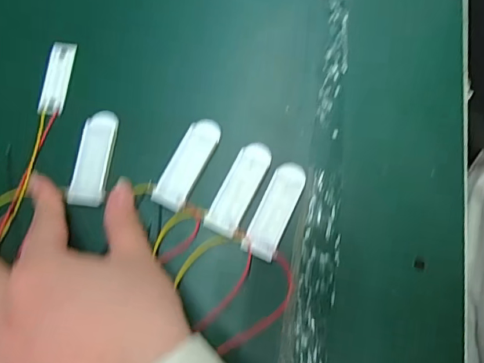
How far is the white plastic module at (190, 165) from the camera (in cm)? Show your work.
Edges: (212, 120), (163, 206)
Actual size ~ 6.2 cm
Size in the image = sqrt((212 - 163)**2 + (206 - 120)**2) = 99 px
Focal length ~ 450 px
Depth = focal length * actual size / size in the image = 450 * 6.2 / 99 = 28.2 cm
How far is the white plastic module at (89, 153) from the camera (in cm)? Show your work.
Edges: (102, 110), (83, 206)
Actual size ~ 6.2 cm
Size in the image = sqrt((102 - 83)**2 + (206 - 110)**2) = 98 px
Depth = focal length * actual size / size in the image = 450 * 6.2 / 98 = 28.5 cm
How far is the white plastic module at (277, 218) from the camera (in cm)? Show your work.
Edges: (296, 163), (254, 256)
Actual size ~ 6.2 cm
Size in the image = sqrt((296 - 254)**2 + (256 - 163)**2) = 102 px
Depth = focal length * actual size / size in the image = 450 * 6.2 / 102 = 27.4 cm
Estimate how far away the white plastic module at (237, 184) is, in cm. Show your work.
Edges: (261, 143), (215, 232)
Actual size ~ 6.2 cm
Size in the image = sqrt((261 - 215)**2 + (232 - 143)**2) = 100 px
Depth = focal length * actual size / size in the image = 450 * 6.2 / 100 = 27.9 cm
